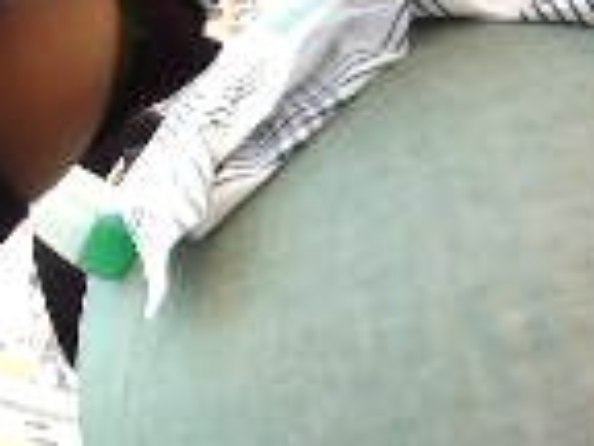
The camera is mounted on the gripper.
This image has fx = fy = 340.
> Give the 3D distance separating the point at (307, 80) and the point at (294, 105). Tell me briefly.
Roughly 2 centimetres.
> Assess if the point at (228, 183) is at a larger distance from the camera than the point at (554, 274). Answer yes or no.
yes
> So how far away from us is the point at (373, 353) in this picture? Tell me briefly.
It's roughly 12 centimetres from the lens.
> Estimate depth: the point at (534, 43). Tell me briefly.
Maybe 17 centimetres.
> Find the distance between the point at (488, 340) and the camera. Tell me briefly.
9 centimetres from the camera.
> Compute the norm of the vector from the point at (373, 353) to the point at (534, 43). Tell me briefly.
Somewhere around 21 centimetres.
